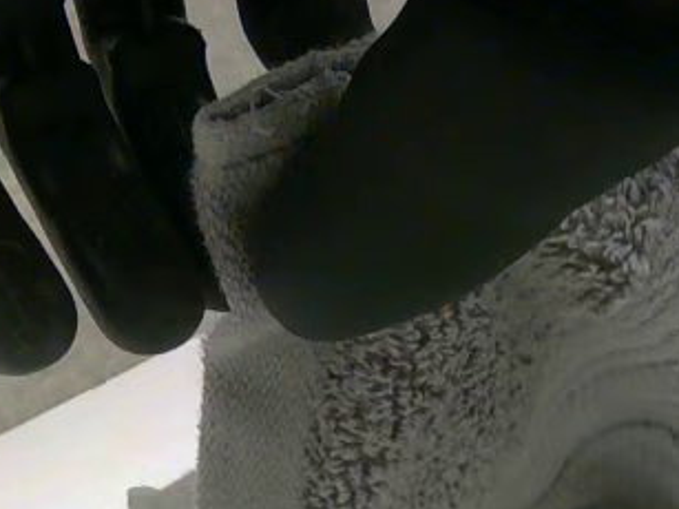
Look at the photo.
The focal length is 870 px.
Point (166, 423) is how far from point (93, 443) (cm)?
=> Straight line: 5.4 centimeters.
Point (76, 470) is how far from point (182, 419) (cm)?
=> Straight line: 7.7 centimeters.
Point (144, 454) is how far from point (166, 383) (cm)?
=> Straight line: 8.9 centimeters.
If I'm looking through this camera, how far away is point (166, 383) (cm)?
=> It's roughly 61.9 centimeters from the lens.
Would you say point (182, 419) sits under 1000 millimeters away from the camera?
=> Yes
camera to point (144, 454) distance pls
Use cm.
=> Close to 53.6 centimeters.
